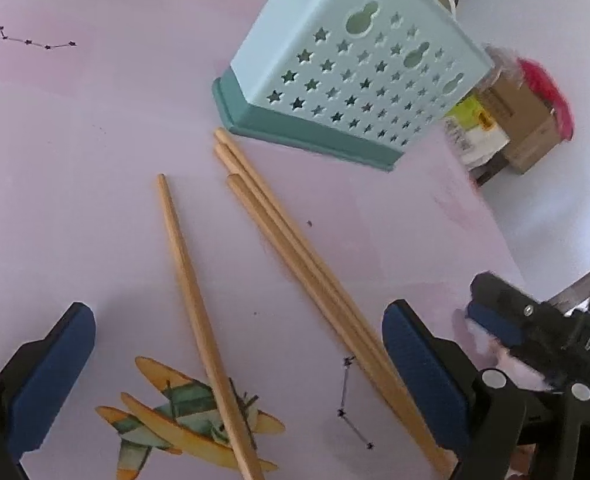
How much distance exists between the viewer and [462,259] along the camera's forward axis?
335 mm

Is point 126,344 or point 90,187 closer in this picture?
point 126,344

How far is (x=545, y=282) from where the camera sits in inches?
53.04

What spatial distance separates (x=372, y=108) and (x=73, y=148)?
0.657ft

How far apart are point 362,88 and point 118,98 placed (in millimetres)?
157

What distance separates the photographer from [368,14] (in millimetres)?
170

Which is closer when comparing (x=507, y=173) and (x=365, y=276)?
(x=365, y=276)

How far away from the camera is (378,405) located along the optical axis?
0.172m

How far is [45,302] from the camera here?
10.2cm

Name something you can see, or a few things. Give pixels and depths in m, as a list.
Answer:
- holder (350, 69): 0.206 m

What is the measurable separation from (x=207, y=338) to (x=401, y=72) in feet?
0.677

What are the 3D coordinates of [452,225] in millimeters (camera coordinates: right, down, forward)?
(170, -12, 363)

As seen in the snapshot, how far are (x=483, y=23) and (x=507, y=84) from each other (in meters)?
0.646

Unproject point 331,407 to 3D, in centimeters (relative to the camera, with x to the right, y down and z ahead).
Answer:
(1.9, 7.8, 15.5)

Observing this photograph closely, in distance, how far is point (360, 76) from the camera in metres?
0.213

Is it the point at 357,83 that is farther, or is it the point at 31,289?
the point at 357,83

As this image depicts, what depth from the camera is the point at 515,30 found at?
54.81 inches

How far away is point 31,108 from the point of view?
0.431 ft
